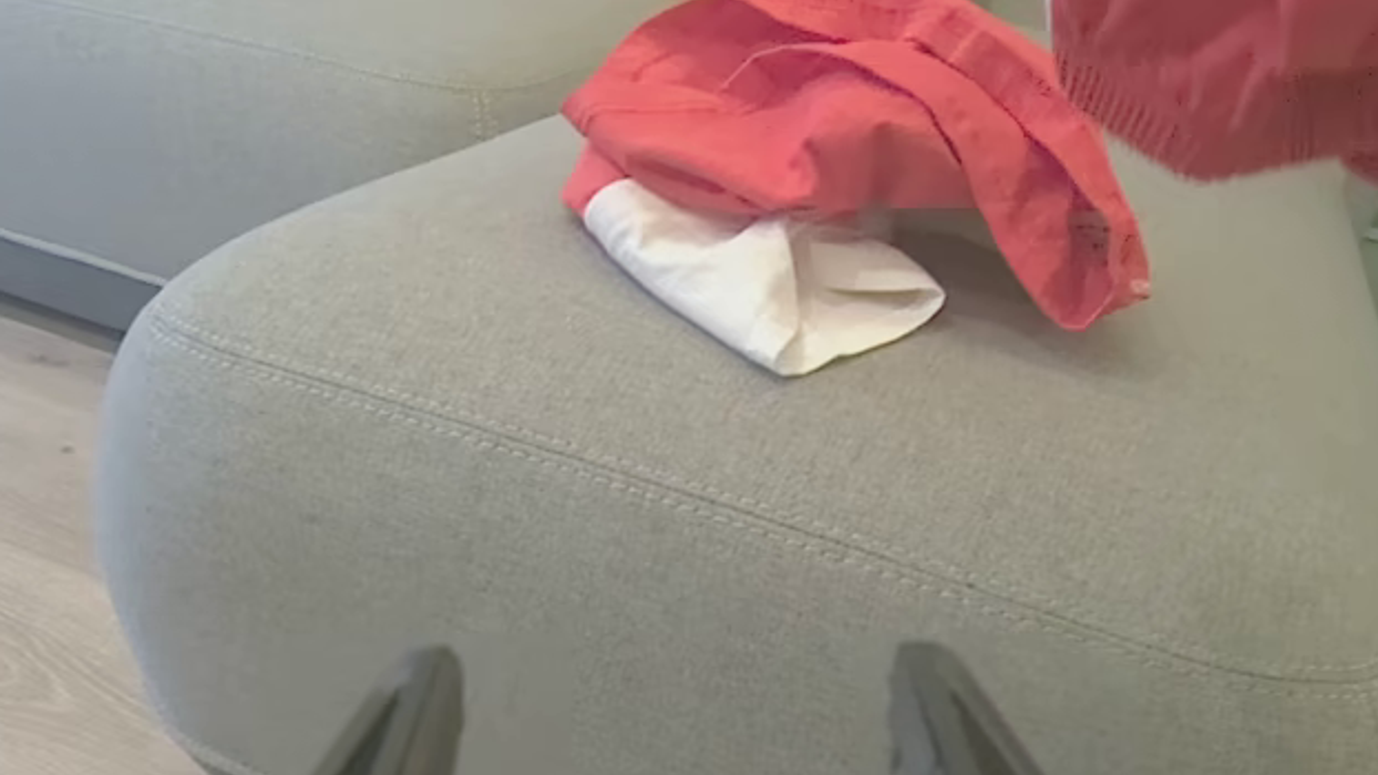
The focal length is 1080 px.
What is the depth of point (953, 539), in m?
0.367
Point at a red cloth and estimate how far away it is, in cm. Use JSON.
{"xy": [836, 96], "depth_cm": 41.8}
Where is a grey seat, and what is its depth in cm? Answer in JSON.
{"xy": [167, 56], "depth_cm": 91.2}
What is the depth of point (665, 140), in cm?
44.1
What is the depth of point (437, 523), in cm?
41.9
